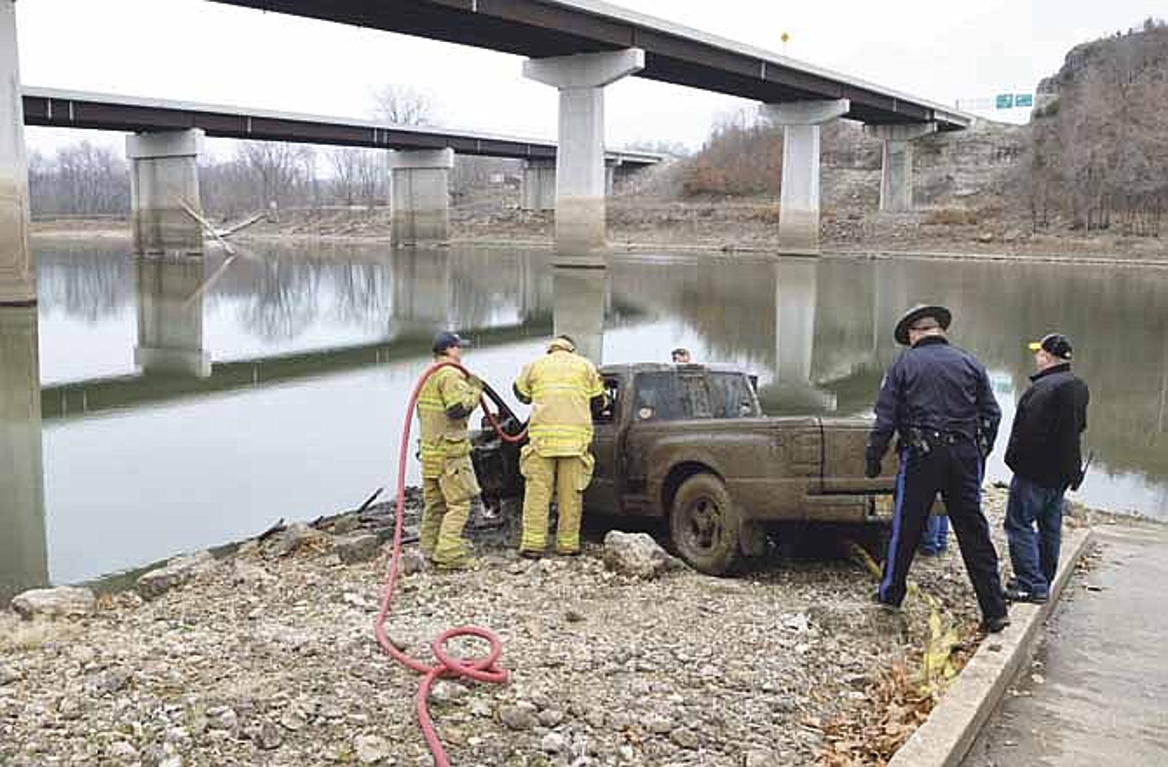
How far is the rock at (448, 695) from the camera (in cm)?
524.2
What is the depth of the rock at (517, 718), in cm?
498.4
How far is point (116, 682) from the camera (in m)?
5.277
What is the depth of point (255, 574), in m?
7.873
